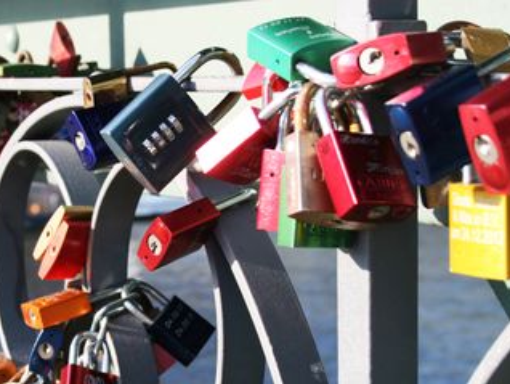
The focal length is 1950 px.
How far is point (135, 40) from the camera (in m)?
1.349
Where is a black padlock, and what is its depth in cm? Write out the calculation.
Location: (165, 124)
Endpoints: (129, 171), (228, 52)
Size in the image = √((228 − 129)² + (171 − 52)²) = 155 px
Actual size ≈ 7.7 cm
Distance = focal length × actual size / size in the image = 1950 × 7.7 / 155 = 96.9 cm
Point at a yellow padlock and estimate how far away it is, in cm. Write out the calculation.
Location: (489, 232)
Endpoints: (469, 183), (509, 278)
Size in the image = √((509 − 469)² + (278 − 183)²) = 103 px
Actual size ≈ 4.1 cm
Distance = focal length × actual size / size in the image = 1950 × 4.1 / 103 = 77.6 cm
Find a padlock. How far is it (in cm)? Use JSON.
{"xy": [440, 118], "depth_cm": 79.7}
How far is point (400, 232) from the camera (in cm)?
89.4
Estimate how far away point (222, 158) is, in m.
0.936
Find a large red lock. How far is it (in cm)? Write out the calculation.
Location: (361, 171)
Endpoints: (315, 98), (396, 219)
Size in the image = √((396 − 315)² + (219 − 98)²) = 146 px
Actual size ≈ 6.2 cm
Distance = focal length × actual size / size in the image = 1950 × 6.2 / 146 = 82.8 cm
